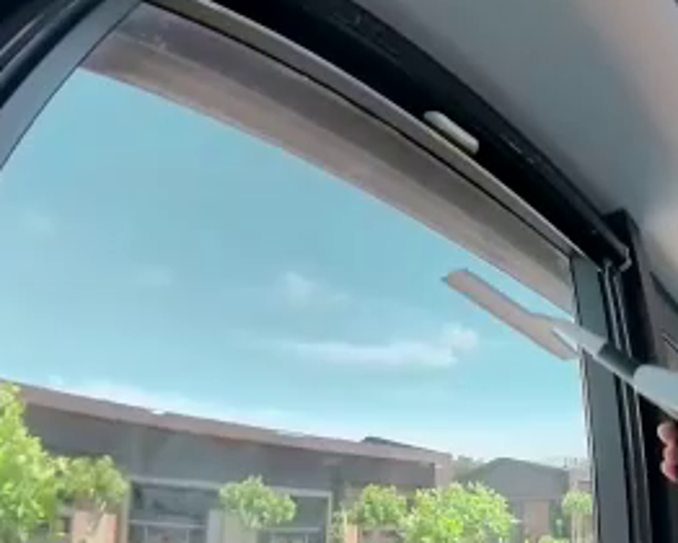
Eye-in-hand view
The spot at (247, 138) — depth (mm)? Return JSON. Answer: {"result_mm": 471}
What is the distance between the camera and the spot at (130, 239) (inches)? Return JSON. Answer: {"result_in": 14.6}
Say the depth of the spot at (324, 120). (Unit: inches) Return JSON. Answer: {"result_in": 20.7}
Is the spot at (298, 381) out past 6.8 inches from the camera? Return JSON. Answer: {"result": true}
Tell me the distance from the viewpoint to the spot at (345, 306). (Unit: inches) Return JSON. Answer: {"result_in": 17.4}
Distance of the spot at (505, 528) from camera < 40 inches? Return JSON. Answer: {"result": true}
